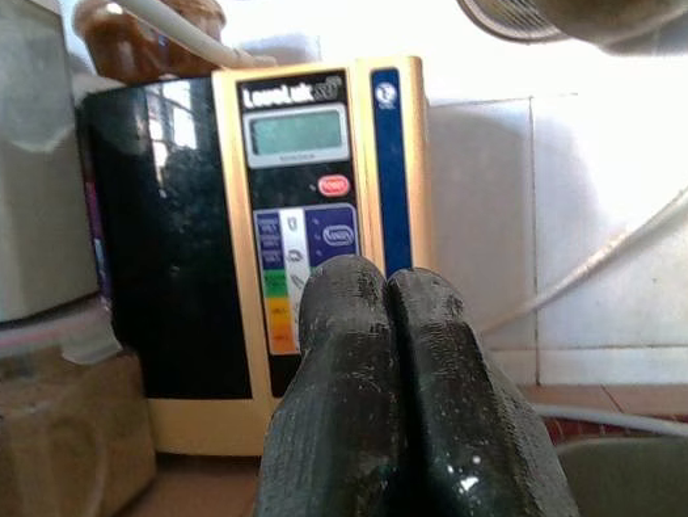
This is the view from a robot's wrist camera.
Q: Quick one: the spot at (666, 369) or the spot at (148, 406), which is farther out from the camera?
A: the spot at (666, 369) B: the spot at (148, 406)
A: A: the spot at (666, 369)
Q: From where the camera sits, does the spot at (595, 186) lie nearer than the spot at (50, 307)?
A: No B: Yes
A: A: No
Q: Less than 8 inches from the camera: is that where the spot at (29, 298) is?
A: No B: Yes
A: A: No
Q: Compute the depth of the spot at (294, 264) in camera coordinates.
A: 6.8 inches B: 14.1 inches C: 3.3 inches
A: B: 14.1 inches
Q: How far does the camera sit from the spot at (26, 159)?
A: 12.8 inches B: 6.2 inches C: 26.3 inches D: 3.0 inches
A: A: 12.8 inches
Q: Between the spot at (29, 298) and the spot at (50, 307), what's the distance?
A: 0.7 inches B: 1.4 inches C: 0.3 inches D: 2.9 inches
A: A: 0.7 inches
